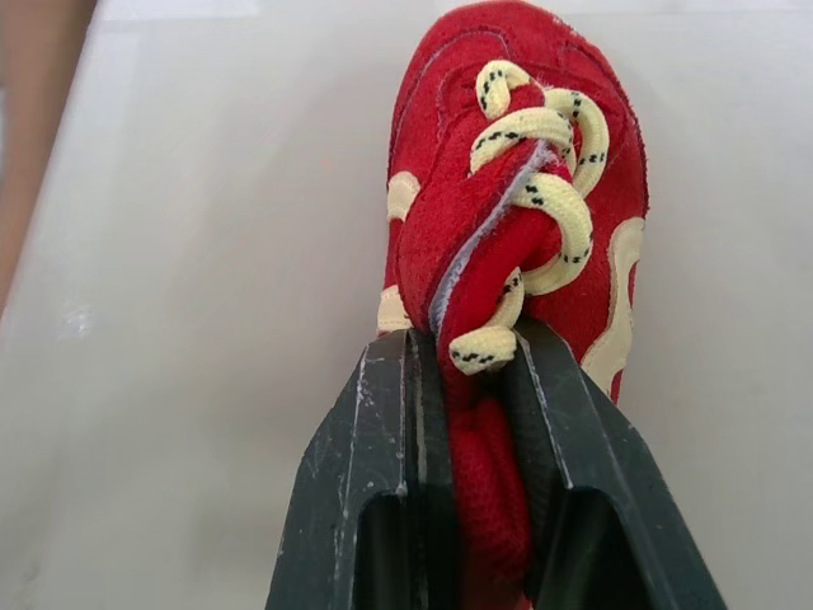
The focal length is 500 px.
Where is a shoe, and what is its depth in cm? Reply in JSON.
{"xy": [517, 196], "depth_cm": 7.2}
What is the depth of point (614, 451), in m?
0.058
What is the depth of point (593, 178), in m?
0.088
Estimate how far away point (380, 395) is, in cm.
6.5
